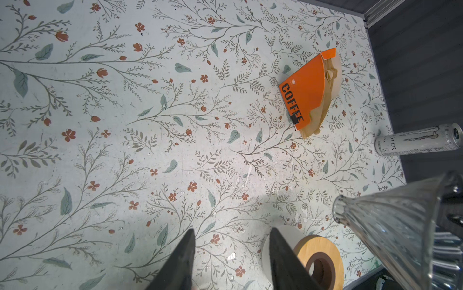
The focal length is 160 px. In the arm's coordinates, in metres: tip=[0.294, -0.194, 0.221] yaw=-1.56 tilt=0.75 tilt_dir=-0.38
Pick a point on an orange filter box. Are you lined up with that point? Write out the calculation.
Orange filter box: pixel (309, 90)
Going straight down, the gripper lands at: (189, 202)
Gap right in the image ≈ 0.219 m
Gap up in the image ≈ 0.201 m
Image right, in the arm's axes = (cos(yaw), sin(yaw)) = (cos(-1.56), sin(-1.56)) = (0.011, -1.000)
Image up, in the arm's axes = (-sin(yaw), cos(yaw)) = (1.000, 0.011)
Move = gap right × image right + gap up × image up = 0.219 × (0.011, -1.000) + 0.201 × (1.000, 0.011) = (0.203, -0.217) m
Goal = tip + move = (0.294, -0.194) + (0.203, -0.217) = (0.497, -0.411) m
Distance to move = √(0.203² + (-0.217)²) = 0.297 m
Lined up (within 0.02 m)? 0.297 ≥ 0.02, so no
